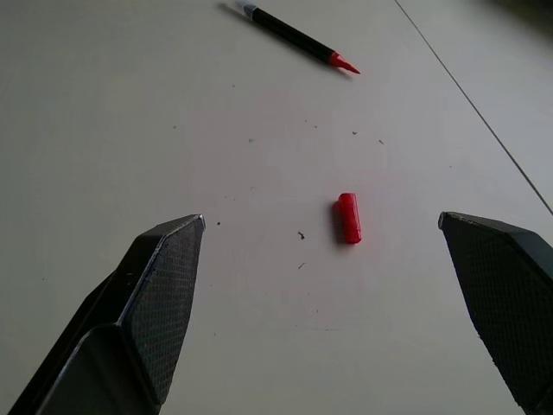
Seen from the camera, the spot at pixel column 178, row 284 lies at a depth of 3.2 inches.
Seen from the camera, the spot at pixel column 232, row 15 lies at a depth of 12.7 inches.
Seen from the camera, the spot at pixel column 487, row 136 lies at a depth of 11.6 inches.
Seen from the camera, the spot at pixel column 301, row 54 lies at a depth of 12.2 inches.
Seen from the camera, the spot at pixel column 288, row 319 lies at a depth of 7.6 inches.
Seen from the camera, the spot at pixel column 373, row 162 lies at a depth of 10.3 inches.
